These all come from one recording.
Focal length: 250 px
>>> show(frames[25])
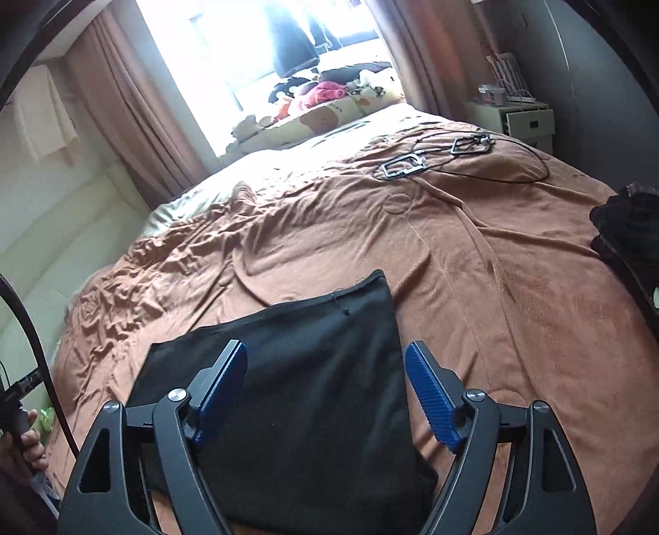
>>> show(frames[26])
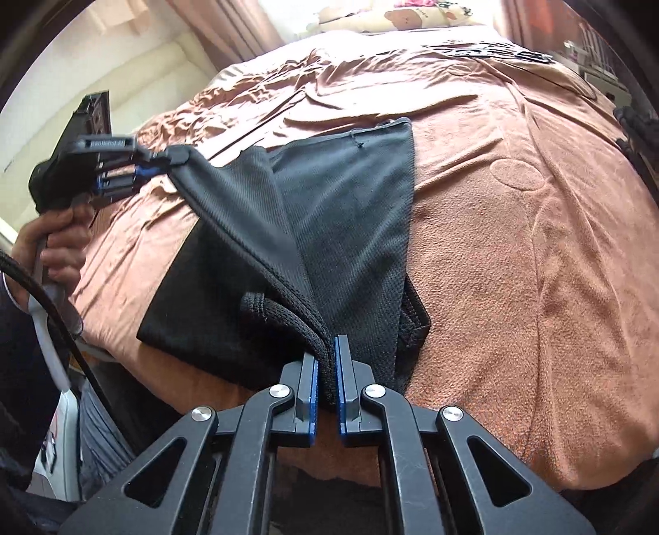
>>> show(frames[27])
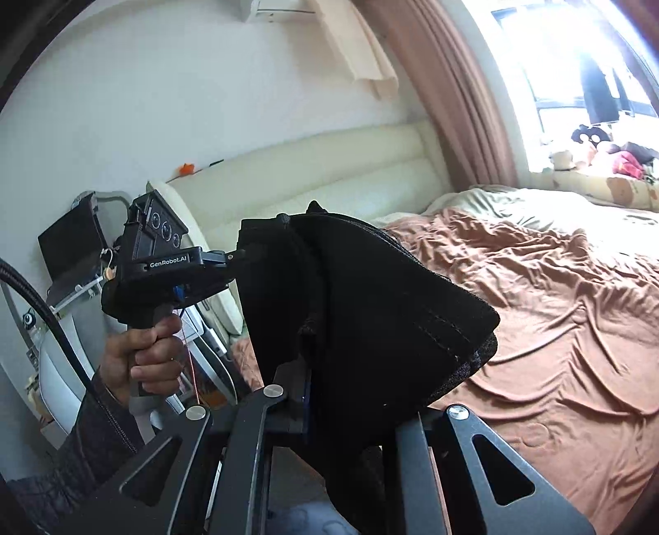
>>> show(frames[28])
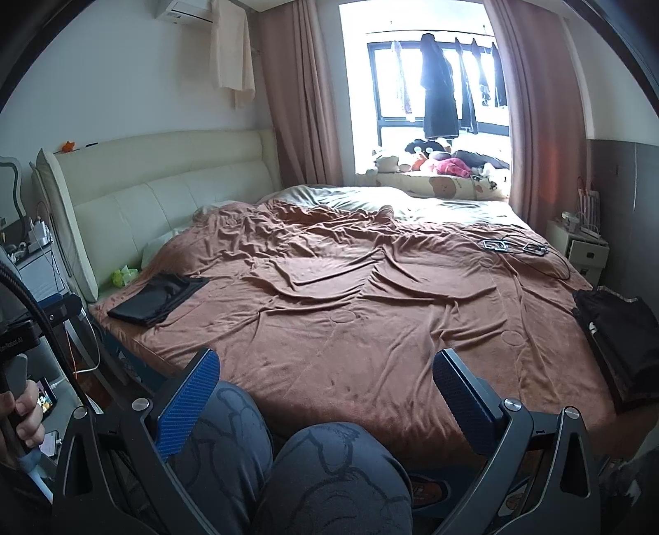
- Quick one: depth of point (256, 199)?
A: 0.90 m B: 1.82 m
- B: 1.82 m
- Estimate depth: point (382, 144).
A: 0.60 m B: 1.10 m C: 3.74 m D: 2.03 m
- D: 2.03 m
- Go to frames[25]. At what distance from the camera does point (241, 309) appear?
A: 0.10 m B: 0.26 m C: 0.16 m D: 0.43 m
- D: 0.43 m
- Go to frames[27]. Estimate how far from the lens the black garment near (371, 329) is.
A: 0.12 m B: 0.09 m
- B: 0.09 m
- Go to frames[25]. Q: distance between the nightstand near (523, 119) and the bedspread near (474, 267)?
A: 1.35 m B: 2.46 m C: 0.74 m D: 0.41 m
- A: 1.35 m
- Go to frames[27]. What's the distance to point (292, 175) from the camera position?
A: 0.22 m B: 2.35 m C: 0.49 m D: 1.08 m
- D: 1.08 m
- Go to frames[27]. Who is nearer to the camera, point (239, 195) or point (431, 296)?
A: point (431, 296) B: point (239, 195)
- A: point (431, 296)
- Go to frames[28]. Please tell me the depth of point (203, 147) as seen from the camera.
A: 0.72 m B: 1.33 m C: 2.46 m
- B: 1.33 m
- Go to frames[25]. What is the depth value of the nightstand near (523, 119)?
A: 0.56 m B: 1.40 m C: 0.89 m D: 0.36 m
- C: 0.89 m
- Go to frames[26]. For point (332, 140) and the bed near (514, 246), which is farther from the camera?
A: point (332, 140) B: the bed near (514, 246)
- A: point (332, 140)
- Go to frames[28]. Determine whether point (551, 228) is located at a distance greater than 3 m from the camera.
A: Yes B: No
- B: No
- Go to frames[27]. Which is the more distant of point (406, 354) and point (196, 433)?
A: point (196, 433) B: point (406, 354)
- B: point (406, 354)
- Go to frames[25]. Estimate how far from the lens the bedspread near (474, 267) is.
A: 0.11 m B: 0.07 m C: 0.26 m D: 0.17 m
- C: 0.26 m
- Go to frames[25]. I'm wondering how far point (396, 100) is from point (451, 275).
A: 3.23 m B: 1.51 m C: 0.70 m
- B: 1.51 m
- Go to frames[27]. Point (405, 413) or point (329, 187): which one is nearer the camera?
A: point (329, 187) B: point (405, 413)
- B: point (405, 413)
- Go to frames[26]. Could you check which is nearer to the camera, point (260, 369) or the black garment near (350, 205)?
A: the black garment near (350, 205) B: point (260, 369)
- B: point (260, 369)
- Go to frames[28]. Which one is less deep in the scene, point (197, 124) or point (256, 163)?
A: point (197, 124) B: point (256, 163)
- A: point (197, 124)
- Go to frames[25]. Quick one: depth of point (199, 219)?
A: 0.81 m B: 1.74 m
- A: 0.81 m
